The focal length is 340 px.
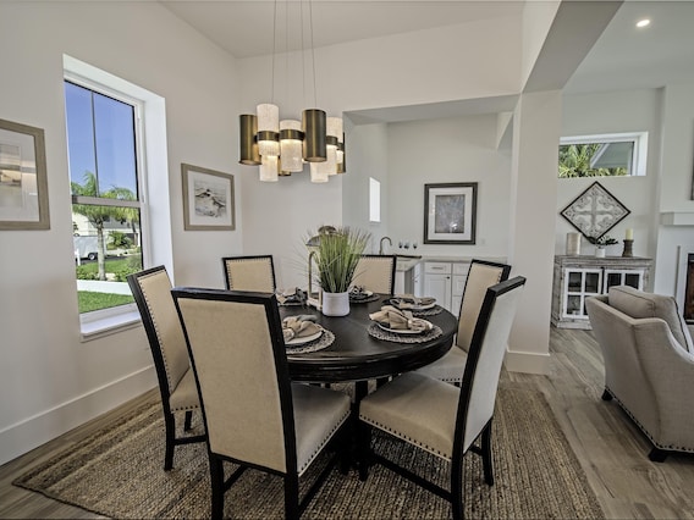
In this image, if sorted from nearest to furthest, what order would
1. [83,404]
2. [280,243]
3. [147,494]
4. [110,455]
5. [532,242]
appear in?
[147,494]
[110,455]
[83,404]
[532,242]
[280,243]

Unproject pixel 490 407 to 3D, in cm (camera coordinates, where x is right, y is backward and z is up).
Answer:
(67, -156, -68)

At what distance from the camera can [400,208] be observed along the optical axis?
5.53 m

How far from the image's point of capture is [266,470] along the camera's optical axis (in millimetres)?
1297

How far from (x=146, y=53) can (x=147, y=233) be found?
4.59 ft

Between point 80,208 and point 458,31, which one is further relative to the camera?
point 458,31

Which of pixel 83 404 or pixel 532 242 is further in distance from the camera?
pixel 532 242

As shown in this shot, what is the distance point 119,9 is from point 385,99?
2101 mm

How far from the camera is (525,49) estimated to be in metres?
2.61

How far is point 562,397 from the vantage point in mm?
2508

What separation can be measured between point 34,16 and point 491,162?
4992mm

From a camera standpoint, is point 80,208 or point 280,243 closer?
point 80,208

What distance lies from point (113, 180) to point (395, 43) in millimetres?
2659

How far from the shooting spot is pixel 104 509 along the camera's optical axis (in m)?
1.57

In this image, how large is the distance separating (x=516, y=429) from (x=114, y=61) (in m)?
3.65

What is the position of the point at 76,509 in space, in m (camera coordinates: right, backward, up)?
(-1.20, -1.58, -1.11)

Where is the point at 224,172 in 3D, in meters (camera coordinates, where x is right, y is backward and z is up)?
(-1.23, -3.53, 0.89)

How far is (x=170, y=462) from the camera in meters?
1.80

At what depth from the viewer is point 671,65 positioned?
3502 mm

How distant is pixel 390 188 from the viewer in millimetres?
5551

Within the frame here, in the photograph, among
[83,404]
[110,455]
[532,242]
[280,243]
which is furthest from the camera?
[280,243]

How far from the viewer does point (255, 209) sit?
12.3 feet

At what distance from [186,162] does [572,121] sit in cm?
466
